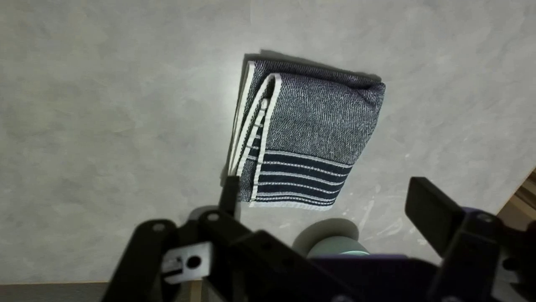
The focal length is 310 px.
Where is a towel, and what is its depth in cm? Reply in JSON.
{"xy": [318, 122], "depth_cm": 46.4}
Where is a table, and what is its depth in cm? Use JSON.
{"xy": [105, 126], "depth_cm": 44.4}
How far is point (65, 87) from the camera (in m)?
0.405
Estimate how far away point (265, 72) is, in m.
0.418
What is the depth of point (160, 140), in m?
0.473
